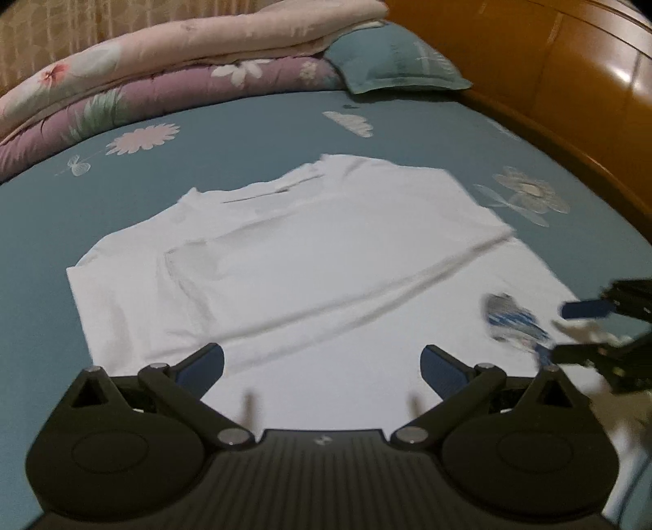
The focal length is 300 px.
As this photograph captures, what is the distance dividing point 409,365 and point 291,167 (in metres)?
0.293

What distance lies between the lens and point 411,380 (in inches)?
8.05

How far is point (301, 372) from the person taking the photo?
0.203 metres

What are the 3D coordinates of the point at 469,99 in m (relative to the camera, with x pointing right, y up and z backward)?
(0.455, 0.549, -0.758)

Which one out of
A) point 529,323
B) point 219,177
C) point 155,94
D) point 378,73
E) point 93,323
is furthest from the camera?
point 378,73

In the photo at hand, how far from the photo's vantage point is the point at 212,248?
0.270 meters

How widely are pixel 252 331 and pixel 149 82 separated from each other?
63.6 cm

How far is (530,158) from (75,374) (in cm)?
86.3

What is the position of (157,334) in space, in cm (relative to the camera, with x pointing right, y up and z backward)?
(-12.8, -4.5, -20.5)

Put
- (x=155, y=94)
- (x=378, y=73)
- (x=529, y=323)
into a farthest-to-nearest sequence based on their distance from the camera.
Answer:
(x=378, y=73), (x=155, y=94), (x=529, y=323)

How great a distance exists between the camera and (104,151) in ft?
1.391

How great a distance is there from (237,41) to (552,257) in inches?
29.92

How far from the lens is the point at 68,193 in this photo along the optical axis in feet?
1.091

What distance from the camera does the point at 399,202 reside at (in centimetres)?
34.4

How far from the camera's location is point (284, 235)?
29.2 centimetres

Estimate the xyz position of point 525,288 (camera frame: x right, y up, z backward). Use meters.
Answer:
(0.213, -0.014, -0.273)

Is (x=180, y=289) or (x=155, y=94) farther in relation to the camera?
(x=155, y=94)

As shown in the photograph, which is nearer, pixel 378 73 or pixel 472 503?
pixel 472 503

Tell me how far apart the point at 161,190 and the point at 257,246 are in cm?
17.8

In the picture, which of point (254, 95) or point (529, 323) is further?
point (254, 95)

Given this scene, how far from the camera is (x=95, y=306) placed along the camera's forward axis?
208 millimetres

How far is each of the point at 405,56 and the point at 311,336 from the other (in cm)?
77.5

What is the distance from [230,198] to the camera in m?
0.328
